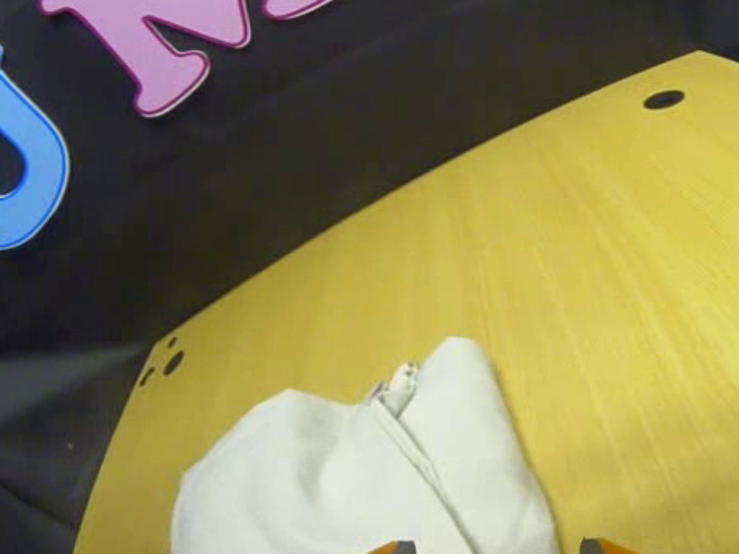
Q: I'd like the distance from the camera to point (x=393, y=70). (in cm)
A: 60.5
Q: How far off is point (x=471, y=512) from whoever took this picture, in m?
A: 0.265
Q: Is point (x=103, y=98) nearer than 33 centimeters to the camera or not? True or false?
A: false
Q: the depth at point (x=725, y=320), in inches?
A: 10.5
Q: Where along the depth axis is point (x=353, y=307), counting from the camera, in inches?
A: 22.2
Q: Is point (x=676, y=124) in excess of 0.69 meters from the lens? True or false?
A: false
